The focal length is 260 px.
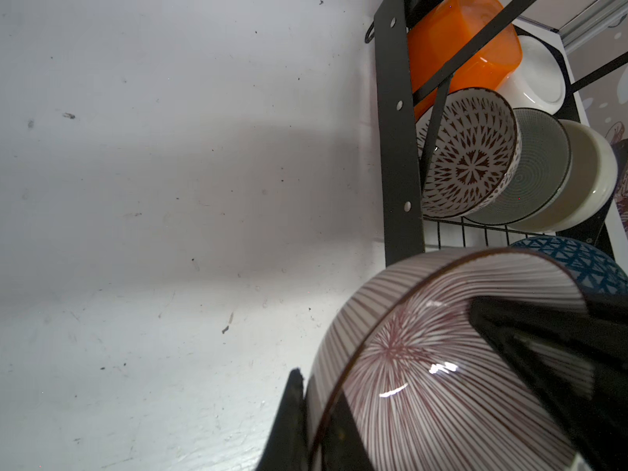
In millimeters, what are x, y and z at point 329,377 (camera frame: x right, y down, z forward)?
(4, 34, 69)

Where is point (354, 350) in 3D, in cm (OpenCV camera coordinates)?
(1.0, 2.6, 6.5)

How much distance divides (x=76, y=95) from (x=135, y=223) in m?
0.107

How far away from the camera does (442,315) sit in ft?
0.407

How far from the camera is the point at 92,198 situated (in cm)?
19.7

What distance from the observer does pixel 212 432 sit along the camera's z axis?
0.197m

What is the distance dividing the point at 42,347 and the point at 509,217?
0.390 m

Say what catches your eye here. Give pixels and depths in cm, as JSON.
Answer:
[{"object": "pale green bowl", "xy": [539, 171], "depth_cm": 24.1}, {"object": "cream bowl", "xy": [588, 179], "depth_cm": 24.0}, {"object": "brown-patterned bowl", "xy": [466, 163], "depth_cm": 27.5}]

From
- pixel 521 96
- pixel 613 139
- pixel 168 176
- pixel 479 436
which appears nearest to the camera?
pixel 479 436

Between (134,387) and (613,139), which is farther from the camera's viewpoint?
(613,139)

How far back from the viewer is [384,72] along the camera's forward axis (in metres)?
0.279

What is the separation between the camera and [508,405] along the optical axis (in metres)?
0.119

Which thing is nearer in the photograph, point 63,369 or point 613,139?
point 63,369

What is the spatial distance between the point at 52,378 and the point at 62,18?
0.260 metres

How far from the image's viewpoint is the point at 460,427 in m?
0.124

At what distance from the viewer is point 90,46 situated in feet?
0.707

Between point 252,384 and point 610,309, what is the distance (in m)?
0.211

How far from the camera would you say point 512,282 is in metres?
0.103
